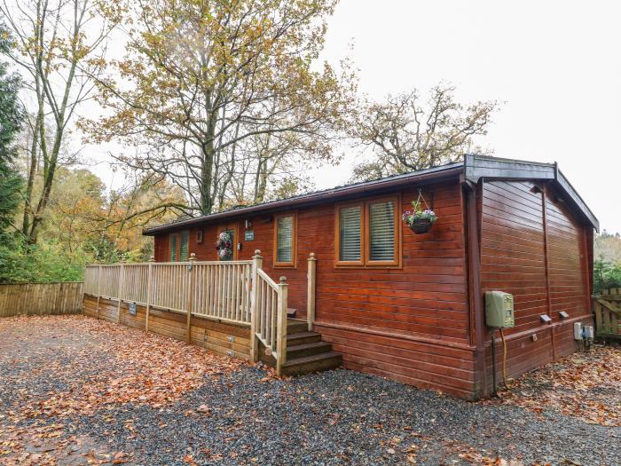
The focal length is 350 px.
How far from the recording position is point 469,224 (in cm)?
471

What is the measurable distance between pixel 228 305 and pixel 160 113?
31.0 feet

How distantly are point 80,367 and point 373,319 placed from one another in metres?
4.65

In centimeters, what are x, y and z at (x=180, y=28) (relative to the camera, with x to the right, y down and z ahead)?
(-430, -676, 1166)

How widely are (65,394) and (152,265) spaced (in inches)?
164

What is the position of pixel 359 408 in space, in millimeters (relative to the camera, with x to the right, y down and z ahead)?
(575, 2052, 4113)

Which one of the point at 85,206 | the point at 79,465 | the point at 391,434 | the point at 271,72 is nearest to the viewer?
the point at 79,465

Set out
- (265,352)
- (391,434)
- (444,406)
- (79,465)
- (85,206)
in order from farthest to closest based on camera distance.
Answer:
(85,206) → (265,352) → (444,406) → (391,434) → (79,465)

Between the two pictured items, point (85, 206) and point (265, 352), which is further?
point (85, 206)

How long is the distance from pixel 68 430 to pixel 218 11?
11864 millimetres

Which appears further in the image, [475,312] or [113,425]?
[475,312]

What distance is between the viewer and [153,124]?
1315 centimetres

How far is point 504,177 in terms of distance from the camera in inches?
207

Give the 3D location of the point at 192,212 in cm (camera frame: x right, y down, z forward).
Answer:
(-578, -100, 1731)

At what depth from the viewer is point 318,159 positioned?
1619 cm

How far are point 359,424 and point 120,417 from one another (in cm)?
253

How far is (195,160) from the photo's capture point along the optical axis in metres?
16.2

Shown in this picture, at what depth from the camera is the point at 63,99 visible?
15.4 m

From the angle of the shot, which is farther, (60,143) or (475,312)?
(60,143)

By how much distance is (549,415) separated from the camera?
4086 millimetres

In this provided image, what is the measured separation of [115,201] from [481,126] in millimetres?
16604

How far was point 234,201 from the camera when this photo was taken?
18172 mm

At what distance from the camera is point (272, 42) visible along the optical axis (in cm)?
1148
